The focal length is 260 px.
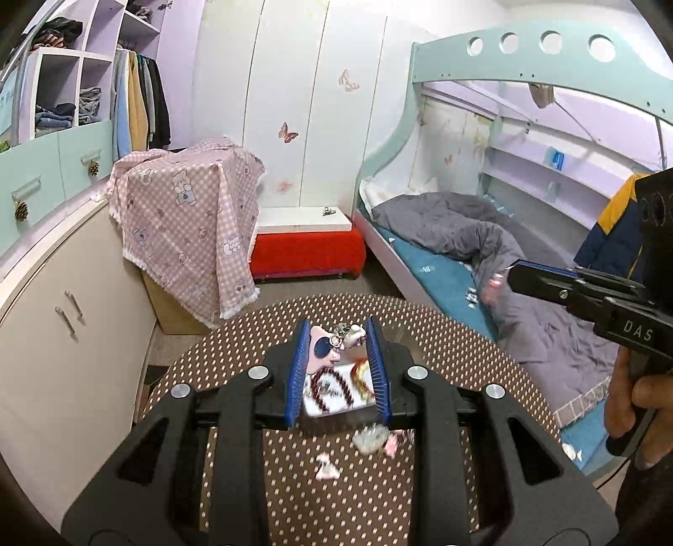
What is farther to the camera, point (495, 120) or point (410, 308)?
point (495, 120)

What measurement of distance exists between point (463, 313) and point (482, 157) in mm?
1611

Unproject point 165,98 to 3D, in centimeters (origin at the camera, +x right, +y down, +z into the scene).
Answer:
(-95.5, -89.7, 99.1)

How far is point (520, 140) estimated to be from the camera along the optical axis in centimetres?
148.0

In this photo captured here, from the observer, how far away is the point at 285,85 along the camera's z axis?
1.255 m

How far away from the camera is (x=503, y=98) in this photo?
4.874 ft

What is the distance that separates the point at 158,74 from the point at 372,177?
1.493 meters

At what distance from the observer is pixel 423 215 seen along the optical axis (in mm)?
1414

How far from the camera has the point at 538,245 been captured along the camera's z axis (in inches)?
42.76

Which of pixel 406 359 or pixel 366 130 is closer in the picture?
pixel 406 359

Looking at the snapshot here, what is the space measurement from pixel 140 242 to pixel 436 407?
1.101m

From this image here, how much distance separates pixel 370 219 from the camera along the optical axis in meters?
1.546

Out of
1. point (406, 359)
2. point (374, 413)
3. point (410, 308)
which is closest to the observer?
point (406, 359)

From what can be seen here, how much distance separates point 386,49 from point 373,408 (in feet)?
6.043

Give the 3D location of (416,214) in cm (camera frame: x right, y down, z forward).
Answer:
(44.6, -25.6, 141.1)

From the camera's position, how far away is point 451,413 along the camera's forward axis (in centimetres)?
5.7

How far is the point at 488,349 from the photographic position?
1.205 feet

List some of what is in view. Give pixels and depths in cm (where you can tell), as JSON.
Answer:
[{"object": "dark red bead necklace", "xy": [332, 387]}, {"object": "round dotted table", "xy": [442, 336], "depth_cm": 39.0}, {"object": "grey quilt", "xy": [462, 235], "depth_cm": 114.9}, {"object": "cloth-covered box", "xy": [189, 219], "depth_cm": 82.6}, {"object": "blue disc", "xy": [322, 348]}, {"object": "red bench", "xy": [306, 251], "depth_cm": 148.0}]
